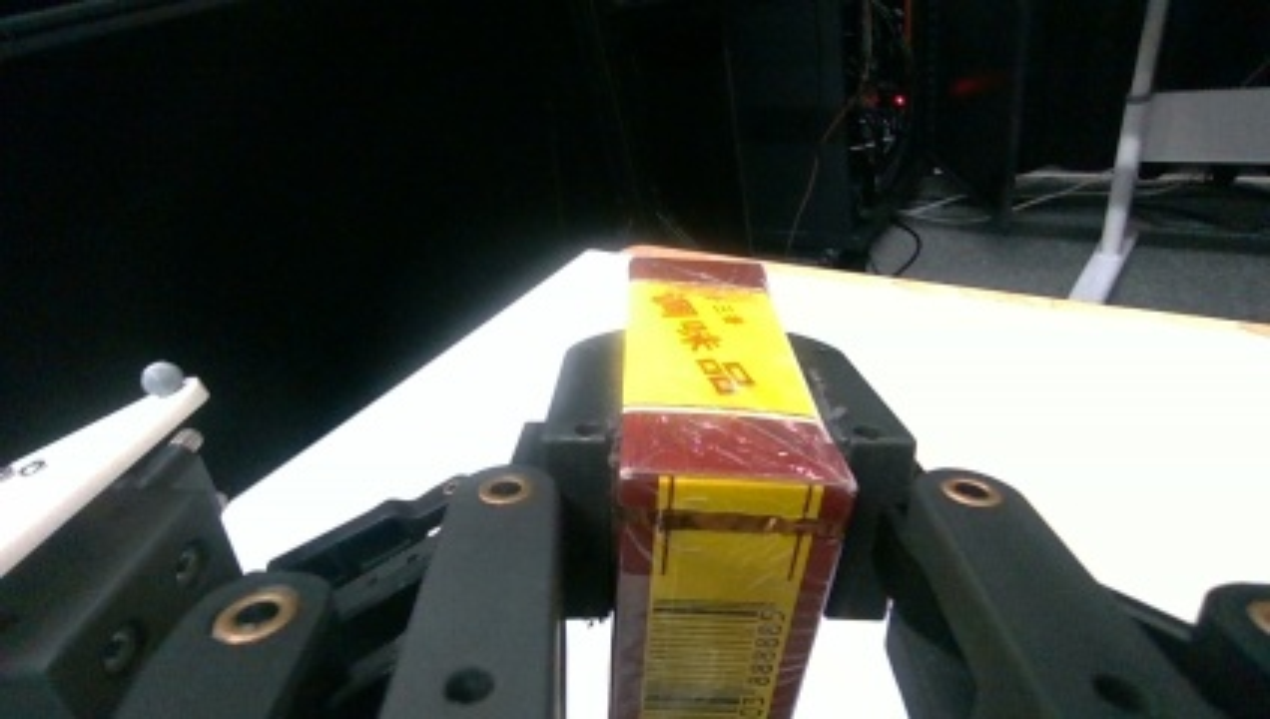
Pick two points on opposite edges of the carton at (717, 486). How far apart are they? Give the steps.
Real span ~ 2.5 cm
Edges: (615, 485), (854, 488)
Apparent span = sqrt((854 - 615)**2 + (488 - 485)**2) = 239 px
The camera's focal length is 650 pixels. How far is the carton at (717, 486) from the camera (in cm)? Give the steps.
Depth = focal length * real span / apparent span = 650 * 2.5 / 239 = 6.8 cm
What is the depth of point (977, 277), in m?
1.706
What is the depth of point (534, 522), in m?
0.064
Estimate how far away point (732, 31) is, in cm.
148.0
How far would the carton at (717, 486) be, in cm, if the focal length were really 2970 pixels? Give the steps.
Depth = focal length * real span / apparent span = 2970 * 2.5 / 239 = 31.1 cm
